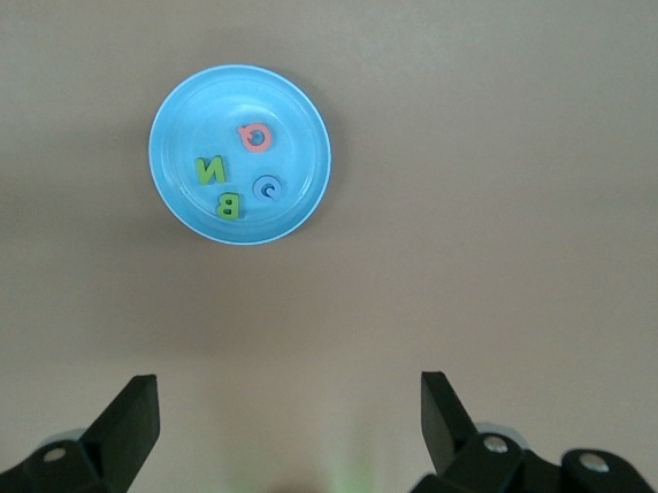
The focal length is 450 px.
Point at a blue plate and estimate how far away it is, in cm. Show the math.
Location: (240, 153)
Edge pixels: (150, 154), (330, 154)
Apparent size = 330 - 150 = 180 px
Actual size: about 19.6 cm
Depth = focal length * actual size / apparent size = 450 * 19.6 / 180 = 49.0 cm
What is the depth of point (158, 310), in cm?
56.6
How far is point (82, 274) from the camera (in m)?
0.550
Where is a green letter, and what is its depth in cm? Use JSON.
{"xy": [215, 170], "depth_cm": 50.2}
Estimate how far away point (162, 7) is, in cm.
46.0
